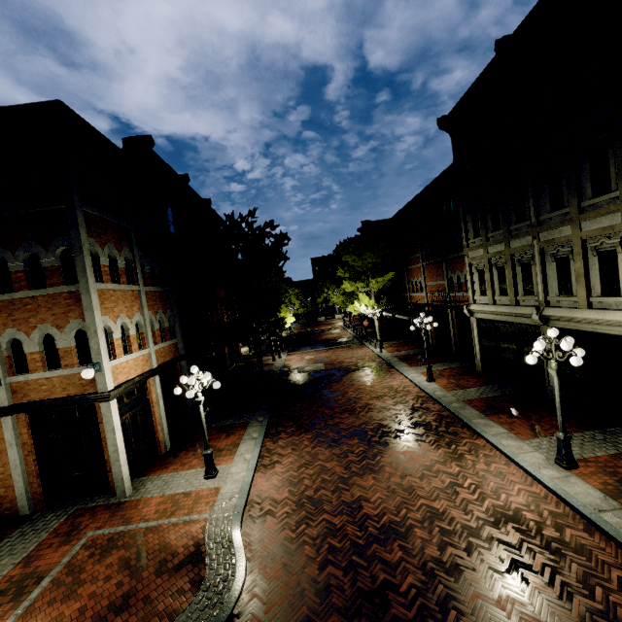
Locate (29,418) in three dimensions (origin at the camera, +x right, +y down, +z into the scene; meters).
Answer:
(-8.81, 3.36, 9.74)

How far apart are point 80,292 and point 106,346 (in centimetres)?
180

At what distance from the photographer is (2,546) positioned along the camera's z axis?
323 inches

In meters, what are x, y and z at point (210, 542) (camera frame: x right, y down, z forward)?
(-2.38, 5.48, 7.35)

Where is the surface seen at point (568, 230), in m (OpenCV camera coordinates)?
(8.61, -2.68, 10.41)

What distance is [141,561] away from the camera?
23.2 ft

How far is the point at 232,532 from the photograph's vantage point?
7.55m

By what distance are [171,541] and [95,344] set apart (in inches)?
230

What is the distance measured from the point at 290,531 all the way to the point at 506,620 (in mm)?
4459

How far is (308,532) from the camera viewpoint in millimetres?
7406

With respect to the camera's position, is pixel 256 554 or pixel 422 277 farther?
pixel 422 277

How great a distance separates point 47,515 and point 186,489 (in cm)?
408

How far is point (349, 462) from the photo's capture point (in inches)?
400

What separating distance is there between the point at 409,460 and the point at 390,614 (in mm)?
4847

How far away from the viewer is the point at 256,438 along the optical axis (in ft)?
41.2

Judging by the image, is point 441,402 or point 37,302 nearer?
point 37,302

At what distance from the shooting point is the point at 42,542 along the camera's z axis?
26.8ft

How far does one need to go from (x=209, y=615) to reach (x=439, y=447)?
7715mm

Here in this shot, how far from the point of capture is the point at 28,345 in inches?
373

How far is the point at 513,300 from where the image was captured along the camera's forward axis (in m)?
13.5

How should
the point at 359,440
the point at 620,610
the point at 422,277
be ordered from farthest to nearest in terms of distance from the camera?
the point at 422,277, the point at 359,440, the point at 620,610

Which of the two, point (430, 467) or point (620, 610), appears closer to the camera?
point (620, 610)

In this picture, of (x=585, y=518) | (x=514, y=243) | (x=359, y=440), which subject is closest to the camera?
(x=585, y=518)
